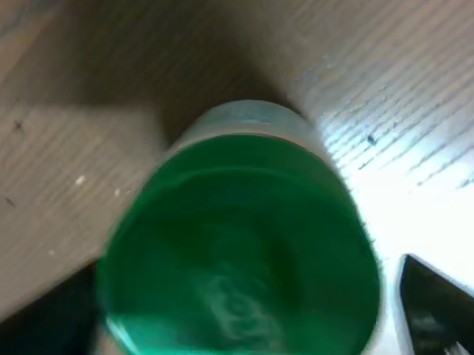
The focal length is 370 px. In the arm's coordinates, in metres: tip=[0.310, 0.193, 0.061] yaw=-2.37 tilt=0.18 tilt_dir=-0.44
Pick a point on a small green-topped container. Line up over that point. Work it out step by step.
Small green-topped container: at (240, 268)
Where the gripper would land: (247, 289)
Offset right in the picture: about 0.000 m
Offset up in the picture: about 0.014 m
Picture right, in the arm's axes = (cos(yaw), sin(yaw)) = (cos(-2.37), sin(-2.37)) = (-0.717, -0.697)
Picture up, in the arm's axes = (-sin(yaw), cos(yaw)) = (0.697, -0.717)
Move = offset right * picture right + offset up * picture up = 0.000 * (-0.717, -0.697) + 0.014 * (0.697, -0.717) = (0.010, -0.010) m
Goal = tip + move = (0.310, 0.193) + (0.010, -0.010) = (0.320, 0.183) m
Length of the move = sqrt(0.010^2 + (-0.010)^2) = 0.014 m
Lined up before the move (within 0.02 m)? 0.014 < 0.02, so yes
